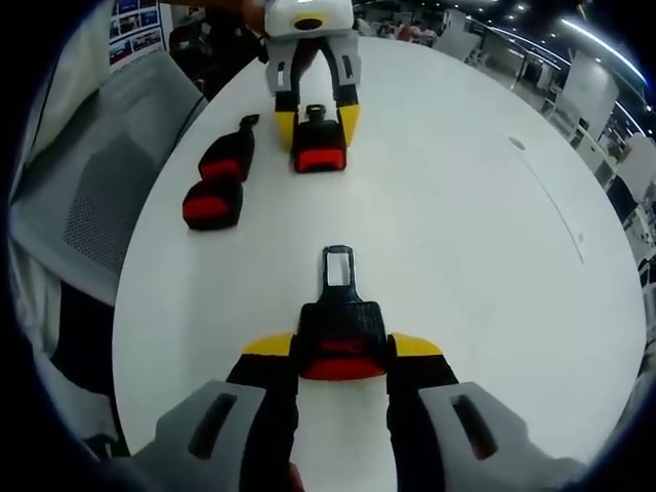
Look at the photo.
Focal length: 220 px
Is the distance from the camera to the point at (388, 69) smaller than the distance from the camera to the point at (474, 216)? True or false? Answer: False.
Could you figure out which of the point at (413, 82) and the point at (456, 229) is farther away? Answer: The point at (413, 82).
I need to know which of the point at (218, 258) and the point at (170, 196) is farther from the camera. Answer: The point at (170, 196).
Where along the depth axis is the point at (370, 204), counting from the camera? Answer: 195 mm.
